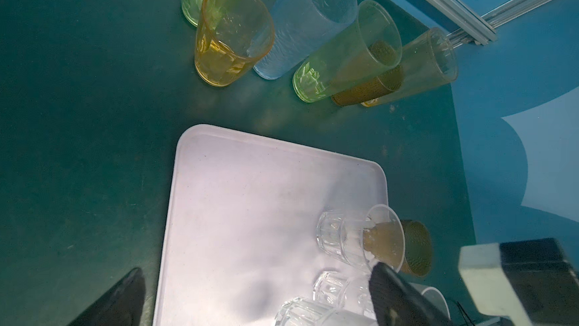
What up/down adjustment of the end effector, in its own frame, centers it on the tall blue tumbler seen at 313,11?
Up by 10.2 cm.
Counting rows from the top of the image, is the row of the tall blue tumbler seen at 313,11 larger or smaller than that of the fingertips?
Smaller.
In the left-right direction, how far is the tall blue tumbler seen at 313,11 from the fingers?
Right by 6.0 cm.
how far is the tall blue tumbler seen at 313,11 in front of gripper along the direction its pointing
19.4 cm.
